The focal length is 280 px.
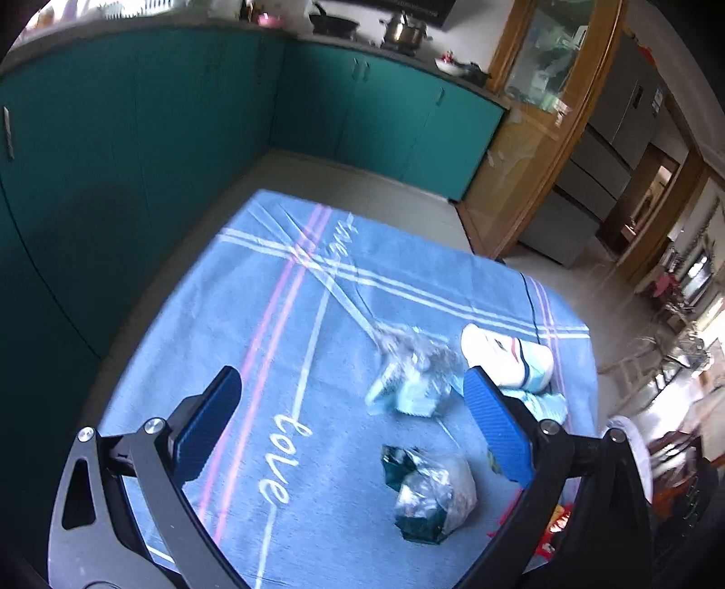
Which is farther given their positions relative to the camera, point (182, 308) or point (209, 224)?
point (209, 224)

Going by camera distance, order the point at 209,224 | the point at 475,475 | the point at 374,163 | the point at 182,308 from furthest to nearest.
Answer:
the point at 374,163 → the point at 209,224 → the point at 182,308 → the point at 475,475

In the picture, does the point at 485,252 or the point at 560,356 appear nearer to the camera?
the point at 560,356

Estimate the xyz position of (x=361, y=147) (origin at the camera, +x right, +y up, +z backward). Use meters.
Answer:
(0.062, 0.852, -1.501)

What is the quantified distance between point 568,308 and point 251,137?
144.9 cm

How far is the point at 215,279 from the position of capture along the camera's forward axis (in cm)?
24.9

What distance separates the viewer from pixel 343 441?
7.29 inches

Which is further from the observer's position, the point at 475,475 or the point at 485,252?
the point at 485,252

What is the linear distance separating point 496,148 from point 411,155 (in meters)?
0.522

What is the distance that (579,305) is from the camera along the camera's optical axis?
1.445 metres

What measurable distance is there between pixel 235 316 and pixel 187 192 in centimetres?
83.9

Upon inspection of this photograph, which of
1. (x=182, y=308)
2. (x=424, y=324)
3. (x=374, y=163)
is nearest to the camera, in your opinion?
(x=182, y=308)

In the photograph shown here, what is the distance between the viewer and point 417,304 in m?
0.298

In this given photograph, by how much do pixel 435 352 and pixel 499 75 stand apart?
2.037 m

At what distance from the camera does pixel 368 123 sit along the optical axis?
1384 millimetres

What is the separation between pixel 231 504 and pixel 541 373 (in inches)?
10.92

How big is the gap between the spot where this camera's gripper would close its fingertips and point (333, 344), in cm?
11.0

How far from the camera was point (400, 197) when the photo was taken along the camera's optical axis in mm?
1570

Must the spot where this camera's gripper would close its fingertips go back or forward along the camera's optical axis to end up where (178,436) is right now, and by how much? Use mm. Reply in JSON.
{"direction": "back", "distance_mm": 69}

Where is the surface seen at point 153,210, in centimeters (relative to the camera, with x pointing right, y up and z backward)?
(-58.1, 23.8, -64.7)

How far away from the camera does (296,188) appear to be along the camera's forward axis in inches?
52.79

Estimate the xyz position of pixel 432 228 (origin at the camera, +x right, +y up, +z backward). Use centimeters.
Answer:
(43.8, 33.8, -143.0)

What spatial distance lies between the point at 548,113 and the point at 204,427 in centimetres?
151.4

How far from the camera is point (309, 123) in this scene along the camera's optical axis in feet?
4.612

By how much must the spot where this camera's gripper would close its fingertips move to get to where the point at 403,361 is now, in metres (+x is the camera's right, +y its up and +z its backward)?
(0.040, -0.018, -0.072)

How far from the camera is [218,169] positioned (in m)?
1.000

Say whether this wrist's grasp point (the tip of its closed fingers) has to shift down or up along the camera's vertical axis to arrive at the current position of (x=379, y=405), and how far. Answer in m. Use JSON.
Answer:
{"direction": "down", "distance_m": 0.049}
